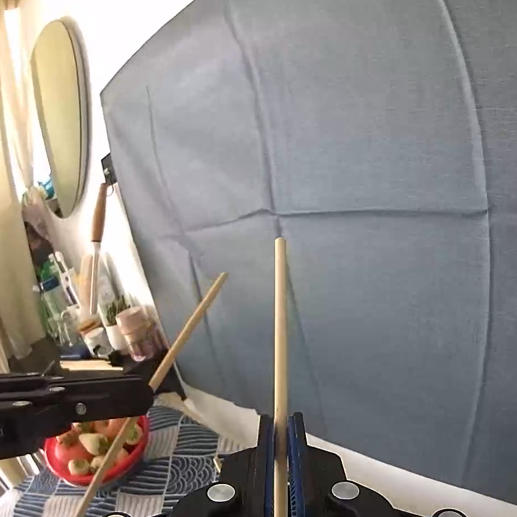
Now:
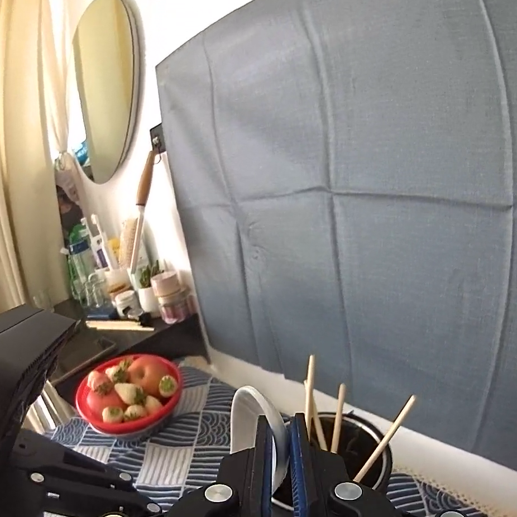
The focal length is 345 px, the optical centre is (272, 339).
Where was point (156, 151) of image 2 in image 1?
[107, 182]
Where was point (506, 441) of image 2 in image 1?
[497, 474]
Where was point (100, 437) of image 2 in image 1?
[71, 489]
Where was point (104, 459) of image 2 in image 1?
[77, 510]
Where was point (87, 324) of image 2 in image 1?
[61, 364]
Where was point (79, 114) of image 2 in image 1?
[41, 146]
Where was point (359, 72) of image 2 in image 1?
[294, 72]
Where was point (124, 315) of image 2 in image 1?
[94, 354]
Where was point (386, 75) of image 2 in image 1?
[323, 71]
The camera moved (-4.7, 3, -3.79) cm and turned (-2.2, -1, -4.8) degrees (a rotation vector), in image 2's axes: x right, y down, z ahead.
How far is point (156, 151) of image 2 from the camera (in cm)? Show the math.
In image 1: (107, 182)
Lens distortion: too large to triangulate
Estimated depth: about 60.1 cm
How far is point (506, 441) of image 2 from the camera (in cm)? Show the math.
In image 1: (497, 474)
Lens distortion: too large to triangulate
Estimated depth: about 32.9 cm
